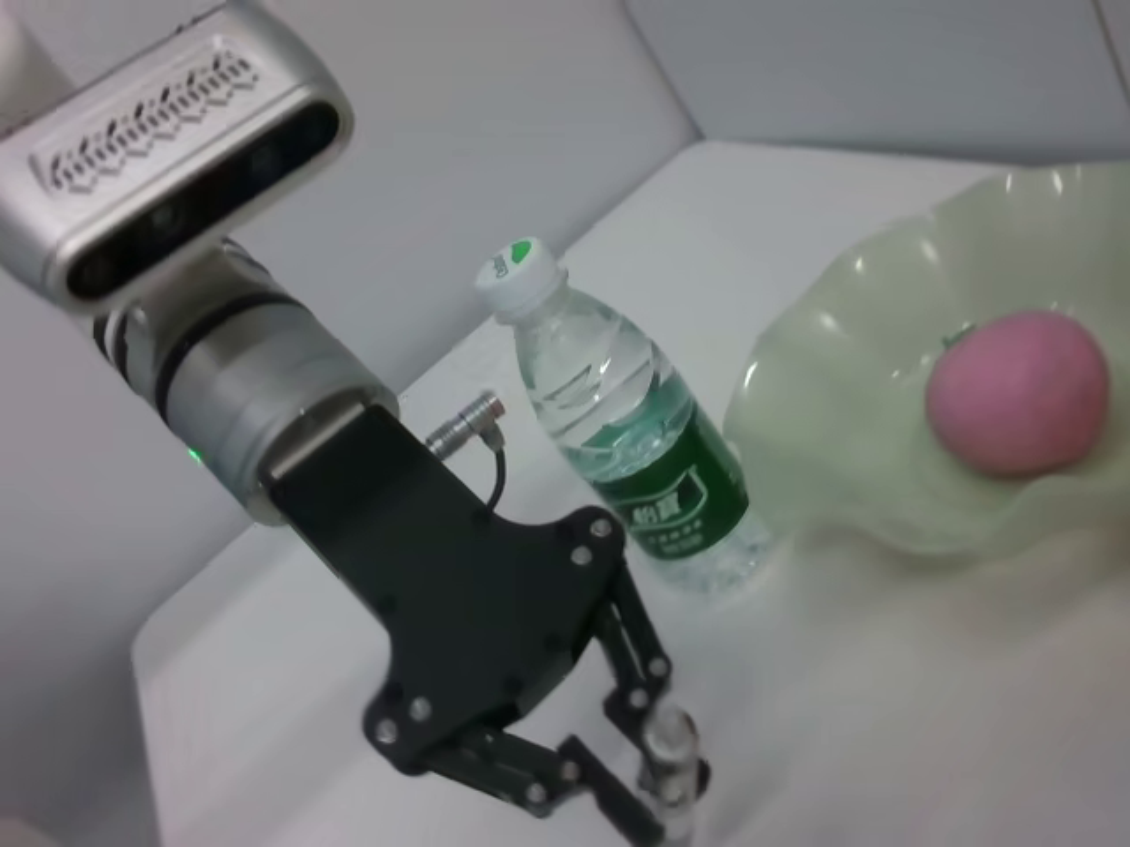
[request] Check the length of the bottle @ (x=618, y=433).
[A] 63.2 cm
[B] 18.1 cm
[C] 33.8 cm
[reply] B
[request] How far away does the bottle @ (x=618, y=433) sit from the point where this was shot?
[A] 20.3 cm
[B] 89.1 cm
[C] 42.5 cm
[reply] C
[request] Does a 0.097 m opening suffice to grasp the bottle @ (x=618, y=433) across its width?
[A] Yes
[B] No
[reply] A
